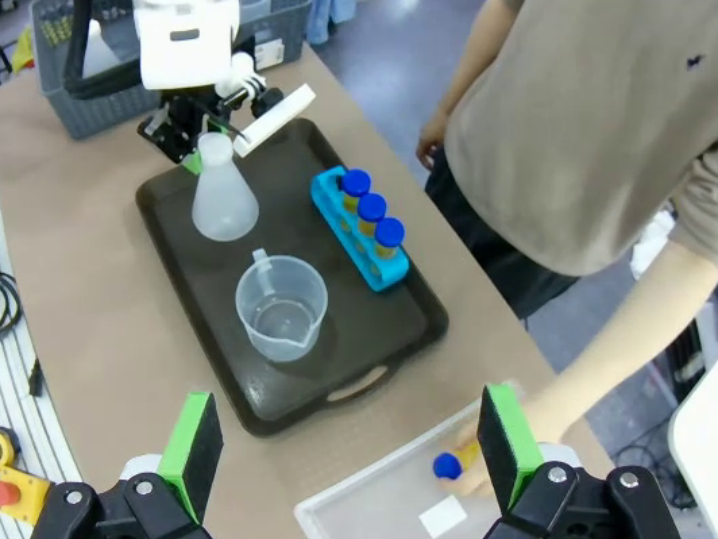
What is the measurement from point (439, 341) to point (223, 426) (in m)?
0.282

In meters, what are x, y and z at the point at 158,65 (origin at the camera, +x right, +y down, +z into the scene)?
(-0.144, -0.147, 0.313)

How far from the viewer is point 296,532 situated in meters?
0.507

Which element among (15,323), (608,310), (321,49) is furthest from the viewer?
(321,49)

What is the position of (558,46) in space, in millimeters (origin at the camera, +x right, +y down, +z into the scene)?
(231, -255, 493)

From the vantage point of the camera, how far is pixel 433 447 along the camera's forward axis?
1.873 ft

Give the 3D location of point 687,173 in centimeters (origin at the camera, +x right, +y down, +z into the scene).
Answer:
(35.8, -10.2, 44.3)

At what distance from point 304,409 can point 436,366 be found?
176mm

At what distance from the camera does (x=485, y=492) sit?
0.536m

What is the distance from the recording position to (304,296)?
569 mm

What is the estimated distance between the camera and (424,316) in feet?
2.078

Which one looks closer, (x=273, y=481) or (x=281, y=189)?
(x=273, y=481)

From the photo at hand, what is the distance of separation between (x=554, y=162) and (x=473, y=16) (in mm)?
2172

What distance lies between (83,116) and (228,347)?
1.409 ft

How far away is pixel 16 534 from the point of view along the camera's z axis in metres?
0.555

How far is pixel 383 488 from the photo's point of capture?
54.3 cm

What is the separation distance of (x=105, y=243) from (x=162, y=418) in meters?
0.259

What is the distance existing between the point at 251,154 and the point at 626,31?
53.3 cm

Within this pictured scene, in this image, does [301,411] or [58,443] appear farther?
[58,443]

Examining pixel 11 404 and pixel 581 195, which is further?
pixel 11 404

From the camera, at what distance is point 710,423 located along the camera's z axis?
61.8 centimetres

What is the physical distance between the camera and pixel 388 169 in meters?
0.724

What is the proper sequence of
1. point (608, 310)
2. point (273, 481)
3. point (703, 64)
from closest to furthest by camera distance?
1. point (703, 64)
2. point (273, 481)
3. point (608, 310)
